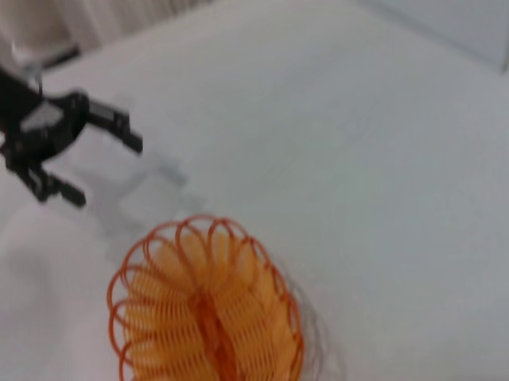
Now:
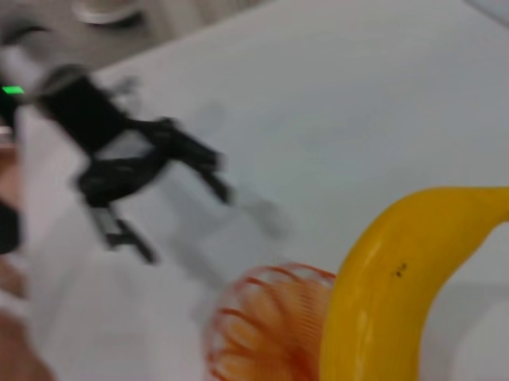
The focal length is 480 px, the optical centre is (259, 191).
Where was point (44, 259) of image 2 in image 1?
out of view
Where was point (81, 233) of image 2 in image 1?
out of view
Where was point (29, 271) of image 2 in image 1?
out of view
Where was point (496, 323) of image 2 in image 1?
[361, 243]
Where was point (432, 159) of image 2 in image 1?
[306, 121]
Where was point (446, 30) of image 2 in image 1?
[316, 13]
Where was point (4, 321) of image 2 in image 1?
out of view
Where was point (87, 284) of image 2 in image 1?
out of view
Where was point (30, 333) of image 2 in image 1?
out of view
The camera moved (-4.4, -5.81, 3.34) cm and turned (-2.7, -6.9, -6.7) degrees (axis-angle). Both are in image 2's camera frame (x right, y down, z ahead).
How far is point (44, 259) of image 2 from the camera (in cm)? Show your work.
Same point in image 1: out of view, so can't triangulate
Depth ~ 49.3 cm
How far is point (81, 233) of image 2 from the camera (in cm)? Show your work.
Same point in image 1: out of view, so can't triangulate
Depth ~ 50.5 cm
